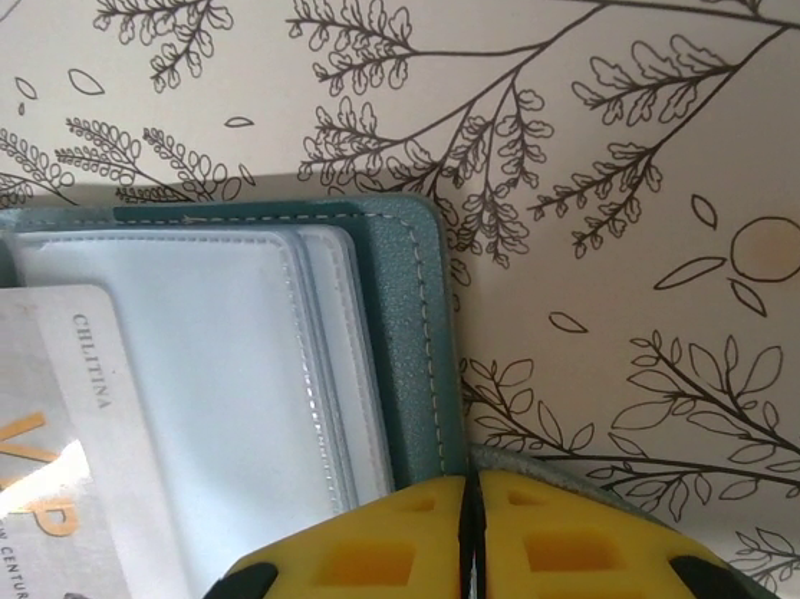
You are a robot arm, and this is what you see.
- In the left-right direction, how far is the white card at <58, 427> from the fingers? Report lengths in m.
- Left by 0.074 metres.
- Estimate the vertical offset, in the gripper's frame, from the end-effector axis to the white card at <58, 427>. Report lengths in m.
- Up by 0.006 metres.
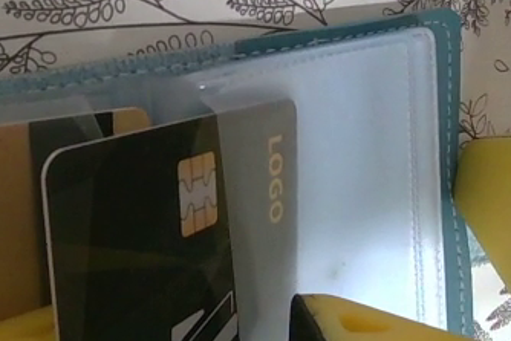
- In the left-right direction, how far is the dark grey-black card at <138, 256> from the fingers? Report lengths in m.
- Left by 0.008 metres.
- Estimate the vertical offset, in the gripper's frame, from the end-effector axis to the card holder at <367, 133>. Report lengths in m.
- Up by 0.014 metres.
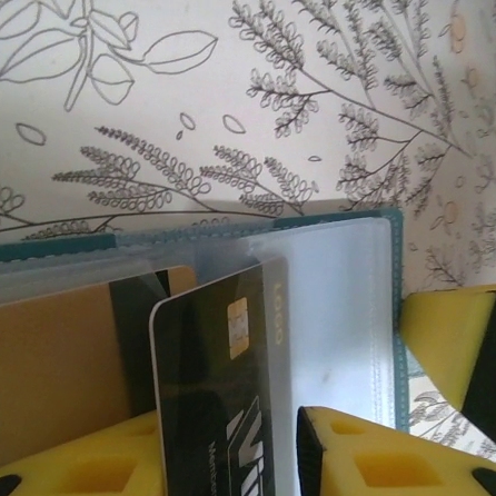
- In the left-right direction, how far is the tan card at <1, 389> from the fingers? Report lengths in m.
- Left by 0.043 metres.
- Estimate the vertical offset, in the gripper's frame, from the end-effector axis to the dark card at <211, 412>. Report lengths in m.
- Up by 0.014 metres.
